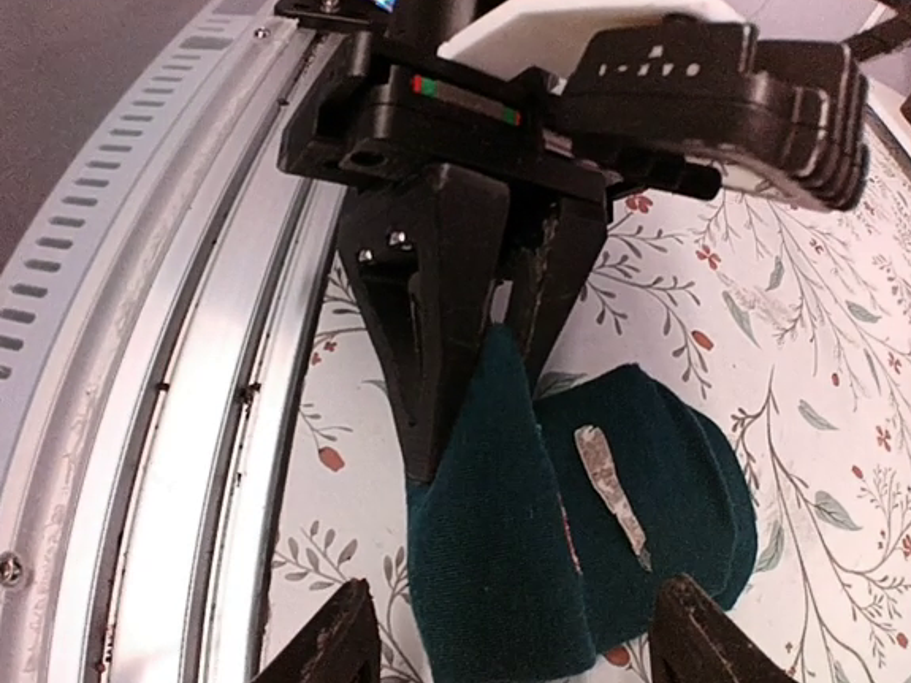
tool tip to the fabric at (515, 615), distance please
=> around 17 mm
